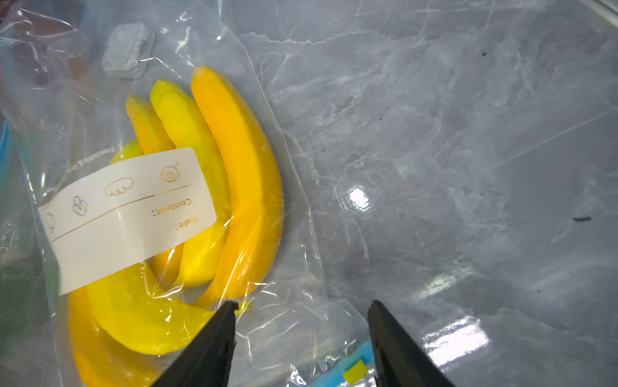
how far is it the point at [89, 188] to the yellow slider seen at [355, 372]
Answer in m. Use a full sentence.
The distance from the point at [89, 188] to the yellow slider seen at [355, 372] is 0.185 m.

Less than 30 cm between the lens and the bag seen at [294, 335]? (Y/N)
Y

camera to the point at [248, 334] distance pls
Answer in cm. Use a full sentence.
The z-distance from the camera to the point at [248, 334] is 16.2 cm.

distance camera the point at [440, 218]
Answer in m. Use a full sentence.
The distance from the camera to the point at [440, 218] is 0.139 m.

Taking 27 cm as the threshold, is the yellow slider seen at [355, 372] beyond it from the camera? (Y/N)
N

